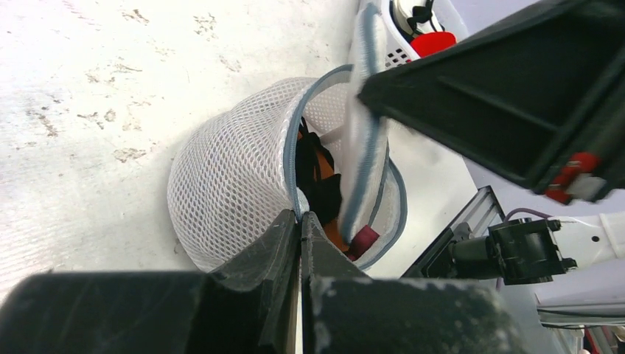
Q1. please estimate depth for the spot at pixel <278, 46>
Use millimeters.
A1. approximately 398 millimeters

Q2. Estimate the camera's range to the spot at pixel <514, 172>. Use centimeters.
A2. approximately 12.6 centimeters

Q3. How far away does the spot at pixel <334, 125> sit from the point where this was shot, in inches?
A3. approximately 9.2 inches

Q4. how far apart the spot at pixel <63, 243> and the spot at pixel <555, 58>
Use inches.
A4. approximately 10.6 inches

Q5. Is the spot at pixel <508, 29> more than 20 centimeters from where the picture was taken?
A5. nope

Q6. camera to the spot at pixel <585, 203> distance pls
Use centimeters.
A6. approximately 62.6 centimeters

